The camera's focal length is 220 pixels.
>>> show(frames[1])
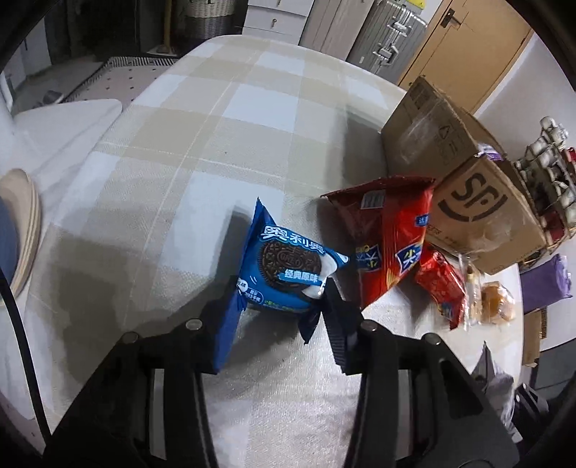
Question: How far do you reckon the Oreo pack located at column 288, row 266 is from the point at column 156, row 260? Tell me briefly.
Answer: 9.5cm or so.

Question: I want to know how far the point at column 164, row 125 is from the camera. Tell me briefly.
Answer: It's 19.4cm away.

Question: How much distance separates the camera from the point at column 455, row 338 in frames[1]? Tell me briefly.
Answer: 16.5cm or so.

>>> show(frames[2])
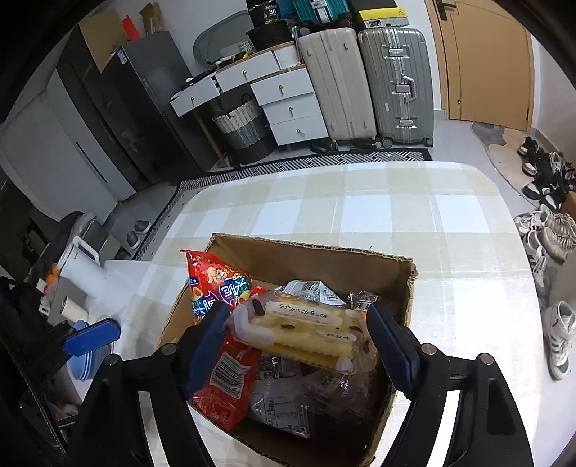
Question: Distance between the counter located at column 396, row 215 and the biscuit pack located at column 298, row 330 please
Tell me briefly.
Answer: 25.9cm or so.

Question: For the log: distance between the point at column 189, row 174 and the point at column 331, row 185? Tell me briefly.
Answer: About 197.5cm apart.

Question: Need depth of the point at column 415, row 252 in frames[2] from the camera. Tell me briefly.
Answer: I'd estimate 26.3cm.

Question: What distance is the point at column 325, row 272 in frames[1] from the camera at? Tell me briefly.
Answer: 11.5cm or so.

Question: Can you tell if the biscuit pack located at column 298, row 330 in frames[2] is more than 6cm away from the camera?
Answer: yep

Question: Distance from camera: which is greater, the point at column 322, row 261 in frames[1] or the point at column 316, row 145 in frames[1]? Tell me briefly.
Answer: Probably the point at column 316, row 145 in frames[1].

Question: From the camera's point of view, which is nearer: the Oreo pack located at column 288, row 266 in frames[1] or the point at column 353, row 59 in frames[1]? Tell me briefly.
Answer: The Oreo pack located at column 288, row 266 in frames[1] is closest.

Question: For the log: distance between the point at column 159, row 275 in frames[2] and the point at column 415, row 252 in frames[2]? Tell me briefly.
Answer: Roughly 46.4cm in a straight line.

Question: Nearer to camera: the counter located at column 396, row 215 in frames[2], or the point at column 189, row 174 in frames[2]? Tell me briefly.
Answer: The counter located at column 396, row 215 in frames[2] is nearer the lens.

